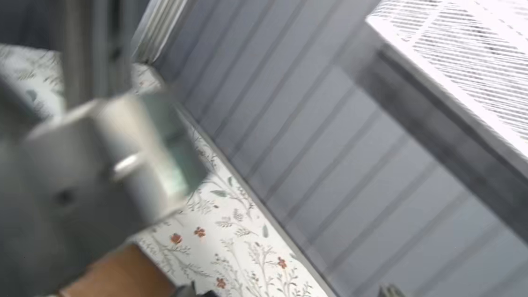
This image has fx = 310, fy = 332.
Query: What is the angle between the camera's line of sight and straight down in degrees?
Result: ~63°
